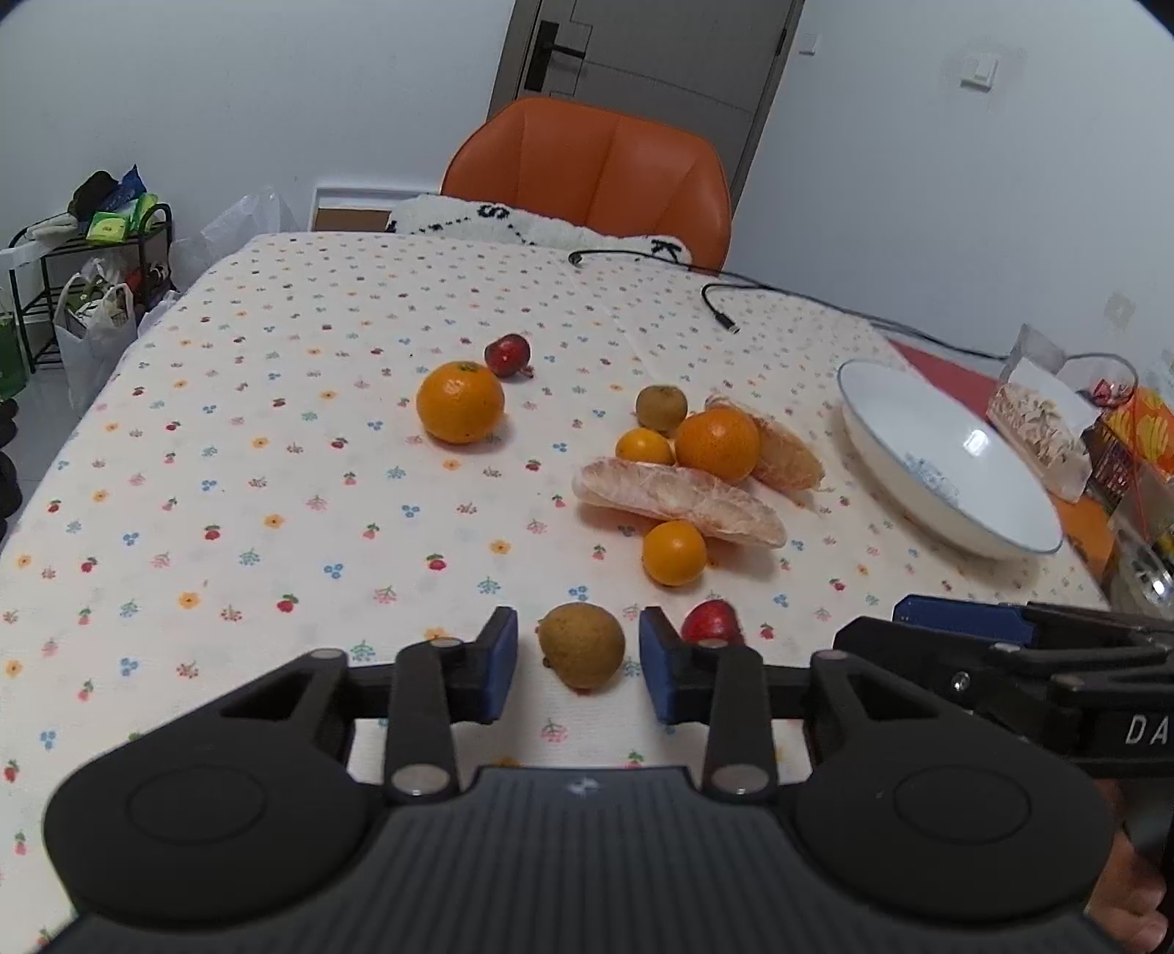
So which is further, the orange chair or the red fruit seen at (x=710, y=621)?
The orange chair.
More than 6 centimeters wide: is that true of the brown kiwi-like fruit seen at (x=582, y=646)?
No.
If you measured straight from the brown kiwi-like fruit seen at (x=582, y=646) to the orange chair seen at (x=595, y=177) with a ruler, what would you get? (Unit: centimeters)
~90.0 centimeters.
